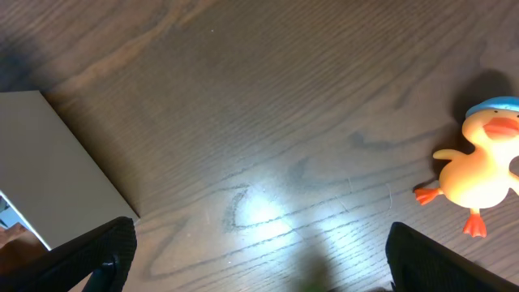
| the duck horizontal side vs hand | right |
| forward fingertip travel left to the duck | 126 mm |
